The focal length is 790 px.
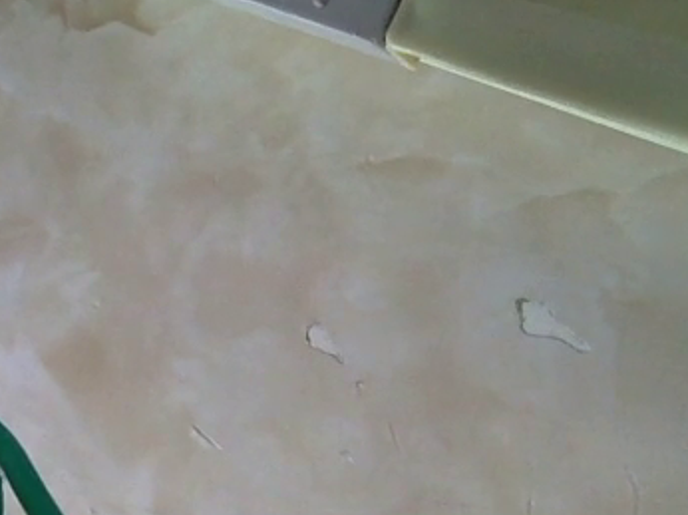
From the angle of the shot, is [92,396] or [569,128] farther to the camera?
[92,396]

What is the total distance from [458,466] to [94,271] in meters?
0.12

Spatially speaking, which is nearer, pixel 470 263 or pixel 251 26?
pixel 470 263

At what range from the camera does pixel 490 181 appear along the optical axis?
0.607 feet

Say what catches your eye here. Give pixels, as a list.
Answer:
- green cable (26, 478)

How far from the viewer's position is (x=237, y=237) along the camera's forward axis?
209mm

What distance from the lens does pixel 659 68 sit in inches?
3.71

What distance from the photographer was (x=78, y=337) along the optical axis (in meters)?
0.23

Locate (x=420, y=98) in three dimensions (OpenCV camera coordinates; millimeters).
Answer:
(18, -38, 194)

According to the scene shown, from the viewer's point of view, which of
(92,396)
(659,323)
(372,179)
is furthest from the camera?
(92,396)

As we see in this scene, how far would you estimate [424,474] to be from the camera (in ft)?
0.60

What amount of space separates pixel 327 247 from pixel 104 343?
0.07 m

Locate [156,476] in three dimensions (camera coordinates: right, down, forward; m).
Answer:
(-0.052, 0.061, 0.211)

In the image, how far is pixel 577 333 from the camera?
17.5cm

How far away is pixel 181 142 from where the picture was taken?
0.720 ft

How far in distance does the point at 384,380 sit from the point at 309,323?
0.02m

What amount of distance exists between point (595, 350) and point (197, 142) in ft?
0.38

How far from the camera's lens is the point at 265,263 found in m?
0.20
